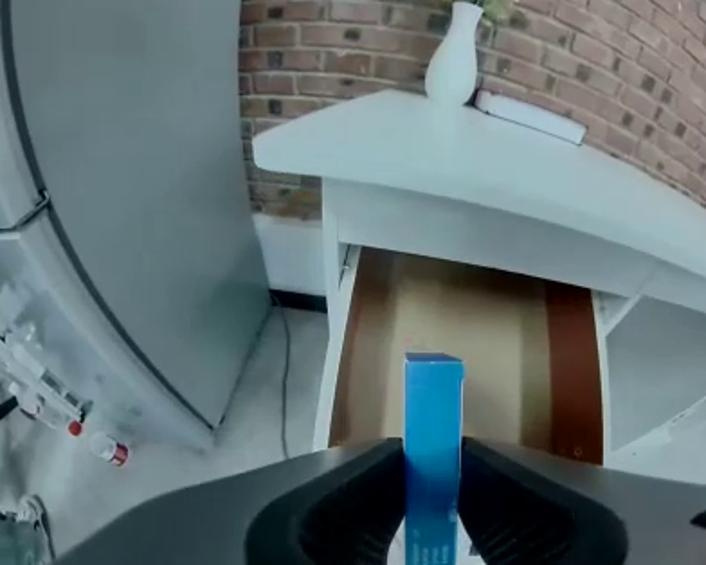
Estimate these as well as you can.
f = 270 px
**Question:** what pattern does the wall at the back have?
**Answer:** it has rows of reddish-brown bricks with some darker patches and pale mortar lines.

**Question:** Looking at this photo, is the point at column 299, row 184 farther from the camera than the blue box at column 434, row 463? (Y/N)
**Answer:** Y

**Question:** how far away is the drawer at column 483, row 346 from the camera in this shot
Measure in centimeters. No need to be exact.
**Answer:** 35 cm

**Question:** I'd like the distance from the camera to the spot at column 528, row 117. Measure in centimeters. No need to be exact.
**Answer:** 45 cm

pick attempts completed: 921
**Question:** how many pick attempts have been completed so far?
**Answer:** 921 pick attempts have been completed.

**Question:** How far is the spot at column 528, row 117 located from the drawer at column 483, row 346? Measure in centimeters. No need to be exact.
**Answer:** 49 cm

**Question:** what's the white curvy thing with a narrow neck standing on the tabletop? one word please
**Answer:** vase

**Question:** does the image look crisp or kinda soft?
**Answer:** it looks kinda soft and a bit blurry, especially around the edges.

